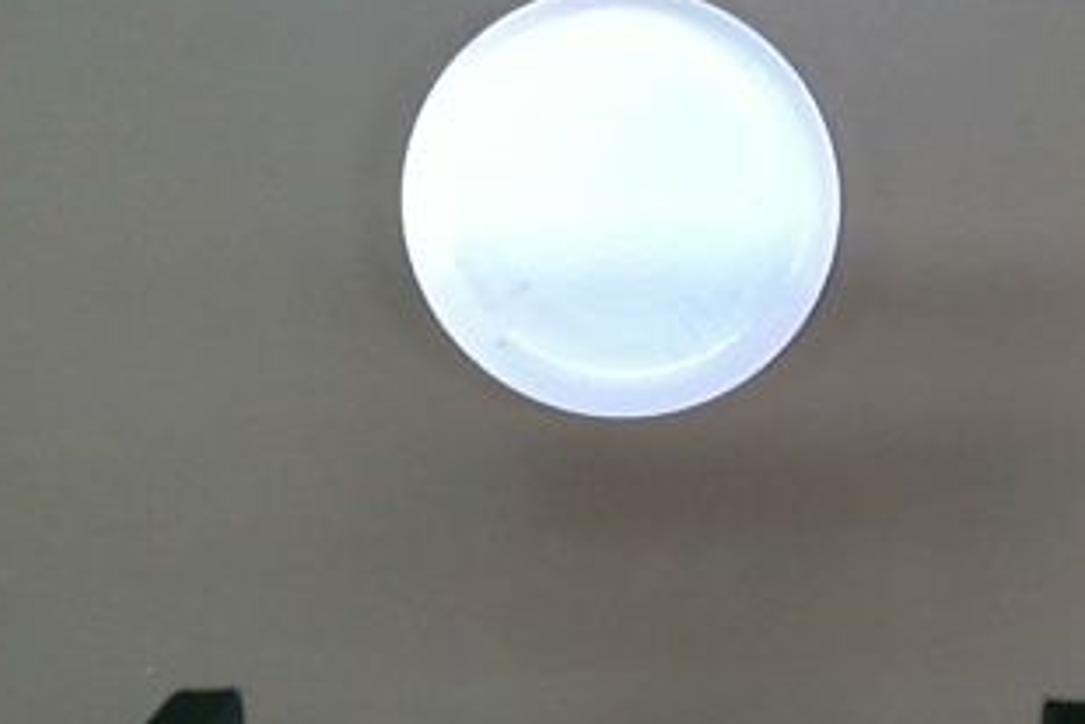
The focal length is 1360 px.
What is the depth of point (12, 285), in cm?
59.0
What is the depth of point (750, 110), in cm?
58.5
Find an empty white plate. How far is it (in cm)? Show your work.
Location: (624, 201)
Opposite edges: (400, 202), (841, 202)
Size in the image = 841 - 400 = 441 px
Physical size ≈ 18.8 cm
Distance from the camera = focal length · physical size / size in the image = 1360 · 18.8 / 441 = 58.0 cm
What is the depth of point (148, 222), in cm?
58.8
